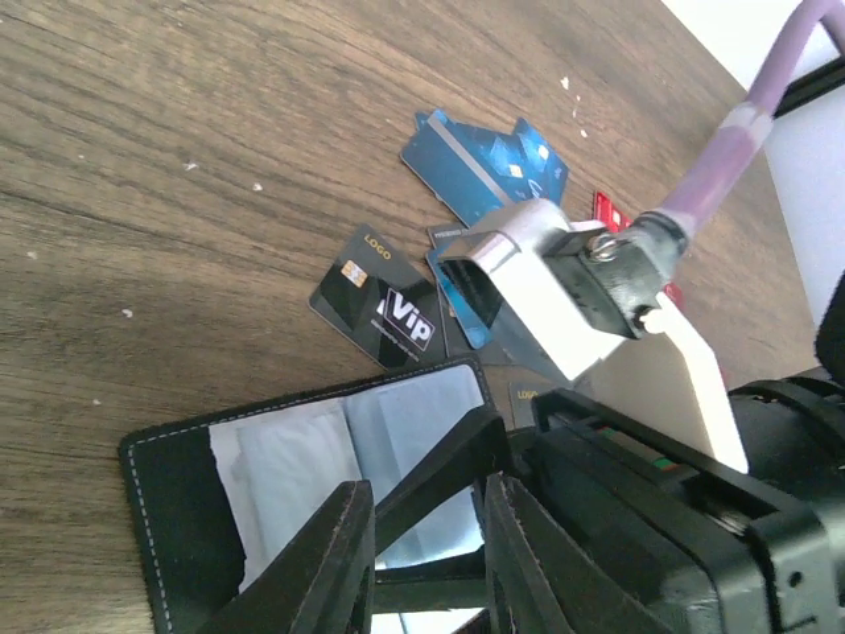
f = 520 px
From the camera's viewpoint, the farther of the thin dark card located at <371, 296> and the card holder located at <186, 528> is the thin dark card.
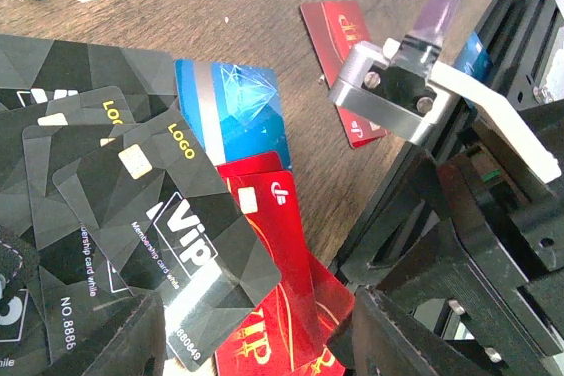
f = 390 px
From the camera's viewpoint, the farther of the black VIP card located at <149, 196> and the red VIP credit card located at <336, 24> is the red VIP credit card.
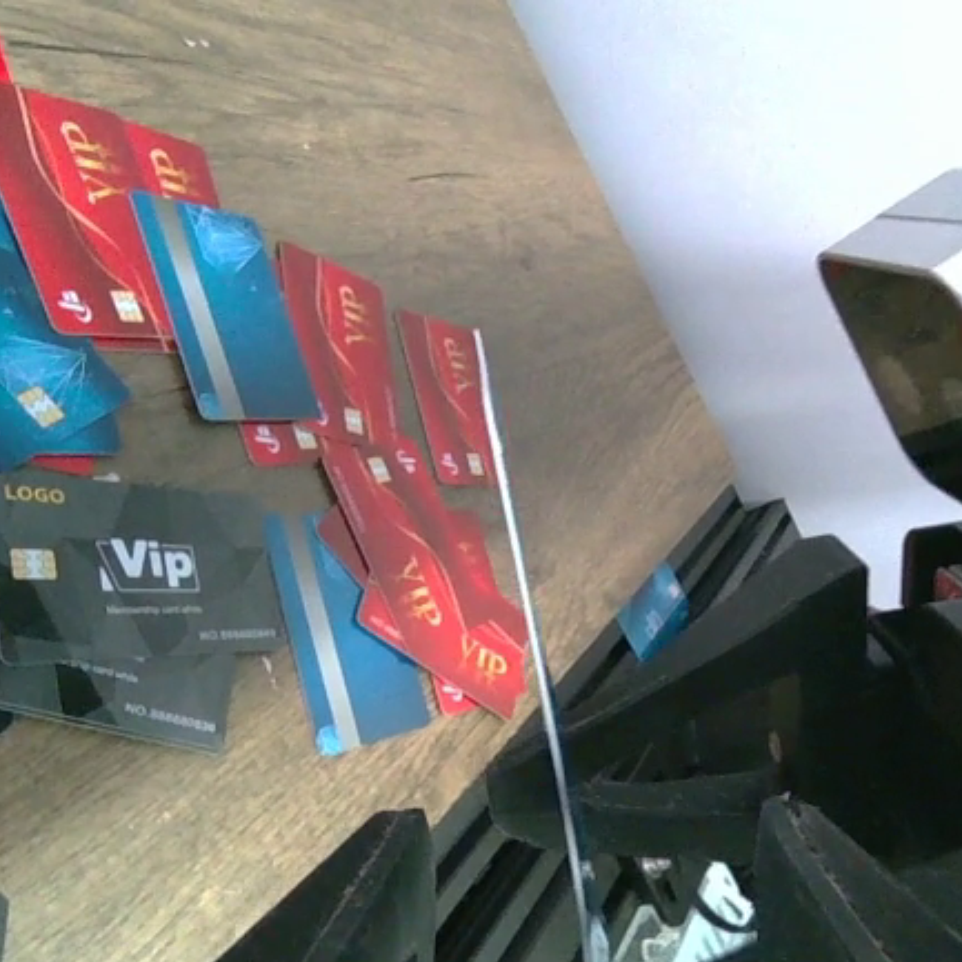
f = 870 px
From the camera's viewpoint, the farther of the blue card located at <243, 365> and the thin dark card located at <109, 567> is the blue card.
